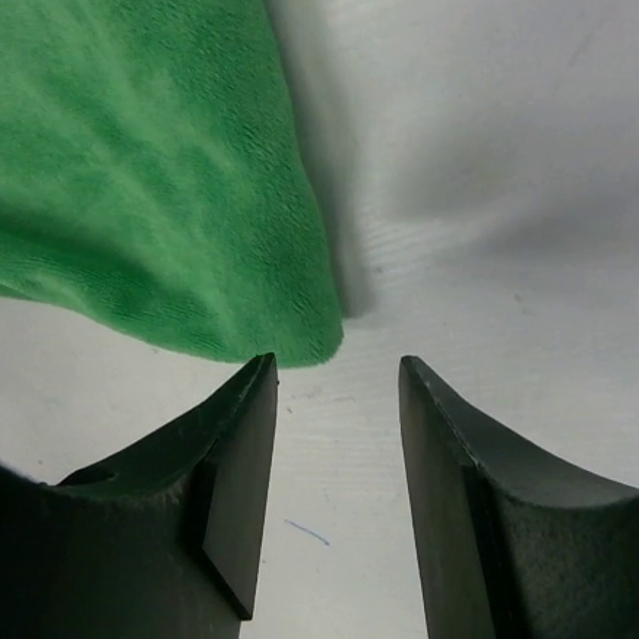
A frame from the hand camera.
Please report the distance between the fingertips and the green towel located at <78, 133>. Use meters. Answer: 0.122 m
